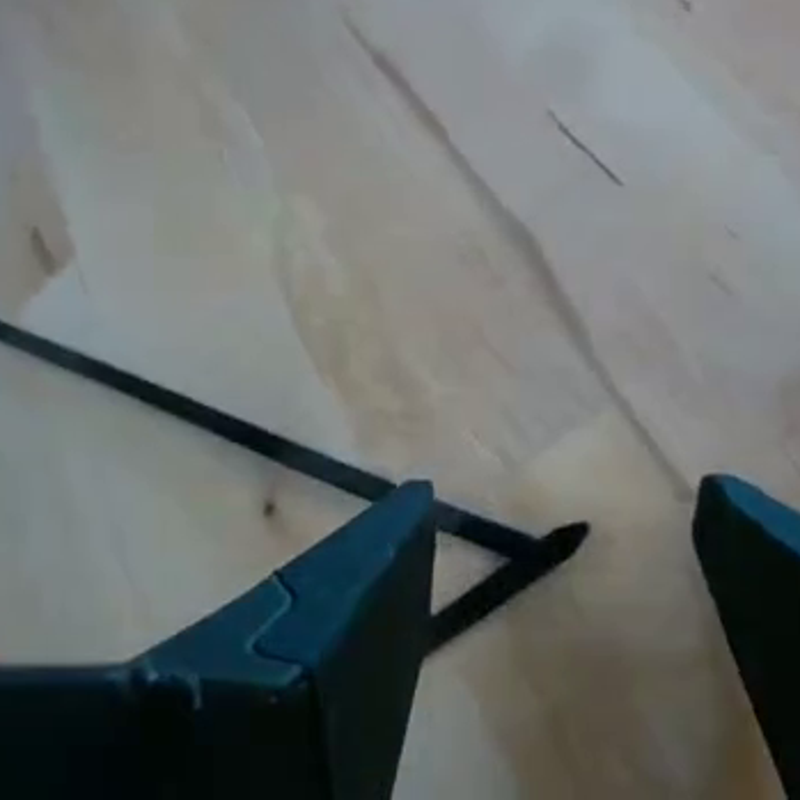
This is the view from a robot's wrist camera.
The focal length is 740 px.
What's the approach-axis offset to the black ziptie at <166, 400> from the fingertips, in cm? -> 4.6cm in the pointing direction.
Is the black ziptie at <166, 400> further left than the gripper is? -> Yes
